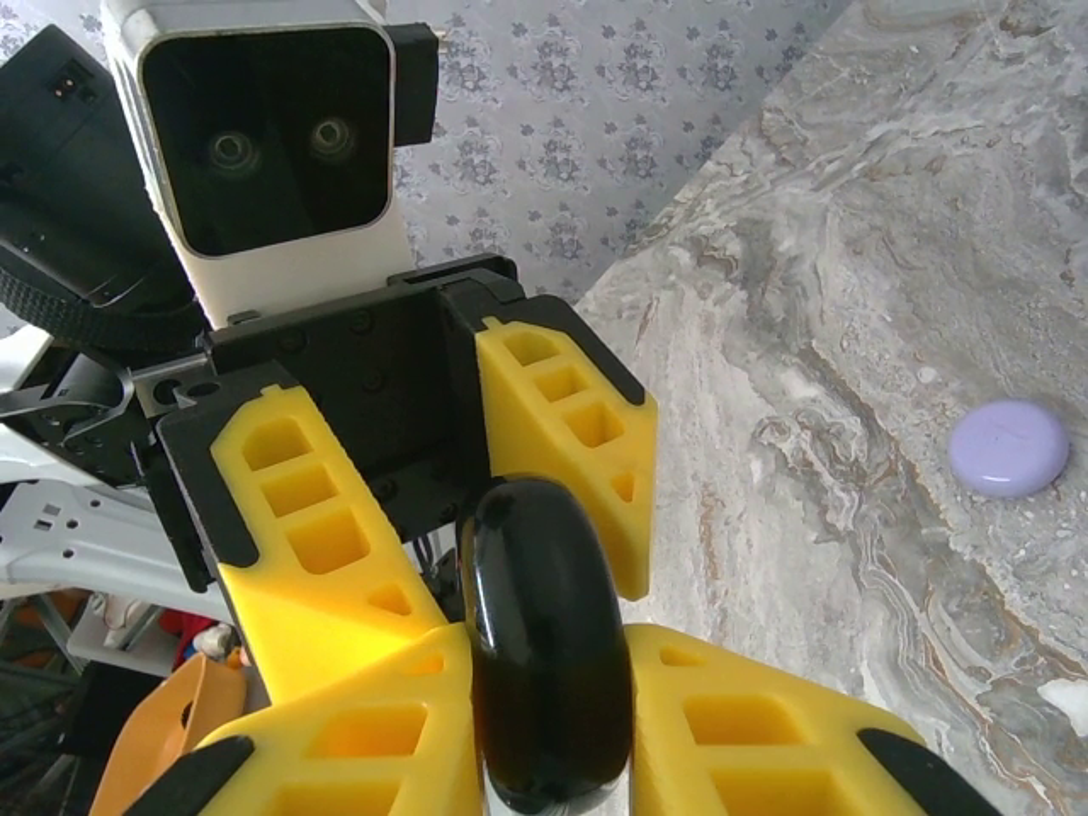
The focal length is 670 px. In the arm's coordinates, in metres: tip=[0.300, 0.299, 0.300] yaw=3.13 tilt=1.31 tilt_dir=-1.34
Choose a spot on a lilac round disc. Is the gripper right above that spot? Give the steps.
Lilac round disc: at (1010, 446)
Spot straight below the gripper: (553, 660)
Offset right in the image: about 0.064 m
Offset up in the image: about 0.165 m
Image right, in the arm's axes = (cos(yaw), sin(yaw)) = (cos(3.13), sin(3.13)) = (-1.000, 0.012)
Image up, in the arm's axes = (-sin(yaw), cos(yaw)) = (-0.012, -1.000)
Move = offset right * image right + offset up * image up = 0.064 * (-1.000, 0.012) + 0.165 * (-0.012, -1.000) = (-0.066, -0.164) m
Goal = tip + move = (0.300, 0.299) + (-0.066, -0.164) = (0.234, 0.135) m
Distance to move = sqrt((-0.066)^2 + (-0.164)^2) = 0.177 m
Lined up (within 0.02 m)? 0.177 >= 0.02, so no
